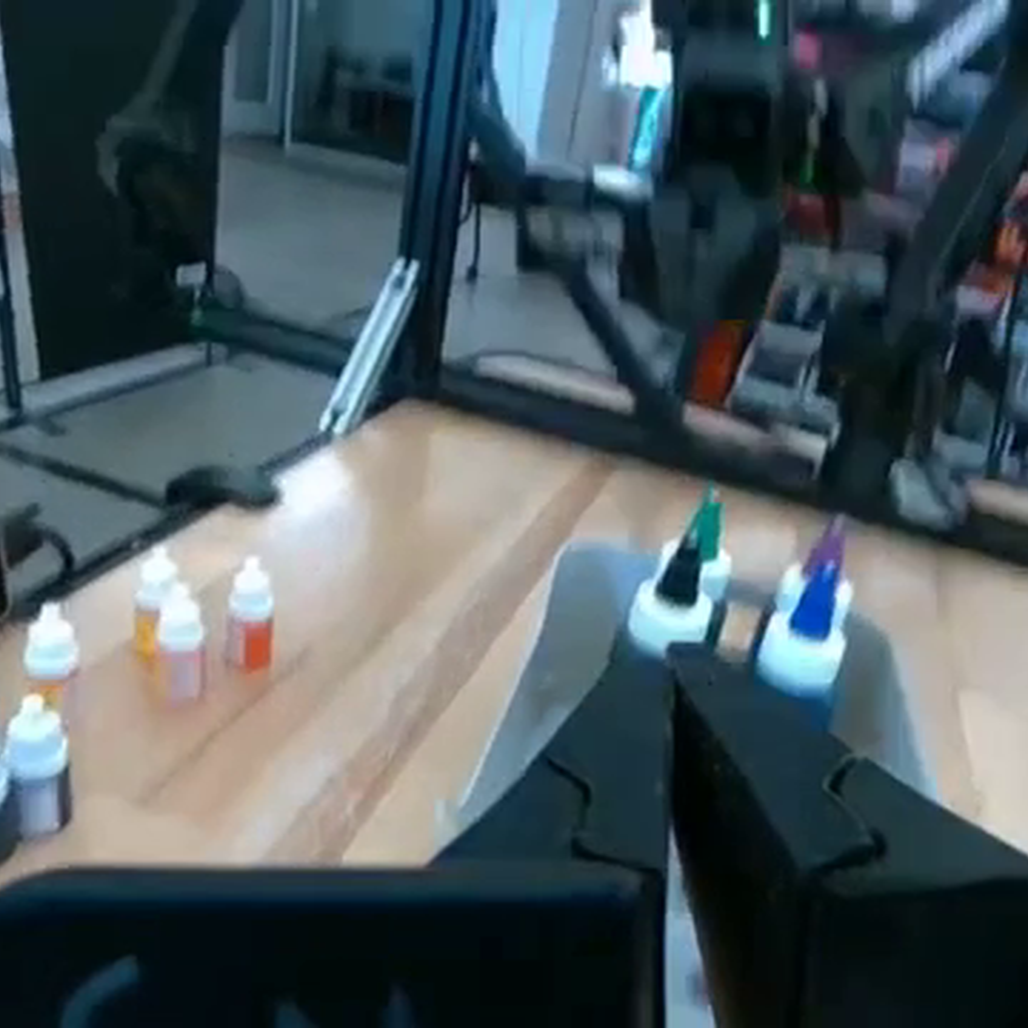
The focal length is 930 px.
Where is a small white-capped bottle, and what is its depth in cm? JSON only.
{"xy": [35, 729], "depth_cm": 29.0}
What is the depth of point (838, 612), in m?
0.33
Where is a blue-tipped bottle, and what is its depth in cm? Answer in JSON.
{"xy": [803, 643], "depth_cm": 31.5}
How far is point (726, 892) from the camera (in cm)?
7.8
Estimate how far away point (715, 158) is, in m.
0.41
